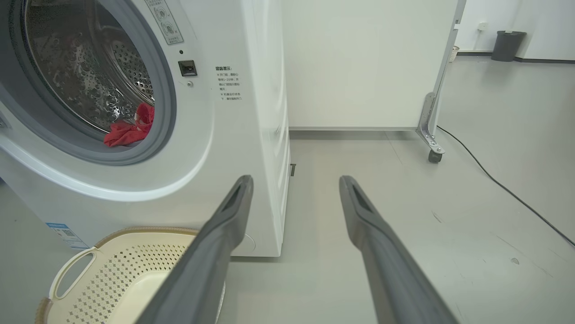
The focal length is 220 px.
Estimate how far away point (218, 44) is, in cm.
27.0
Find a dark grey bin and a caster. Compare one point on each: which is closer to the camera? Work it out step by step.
Dark grey bin: pixel (507, 45), depth: about 245.2 cm
Caster: pixel (433, 155), depth: about 85.0 cm
Depths: 85.0 < 245.2
Closer: caster
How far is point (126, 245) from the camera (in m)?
0.487
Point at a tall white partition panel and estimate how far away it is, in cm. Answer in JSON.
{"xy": [359, 63], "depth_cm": 82.5}
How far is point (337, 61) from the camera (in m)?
0.828
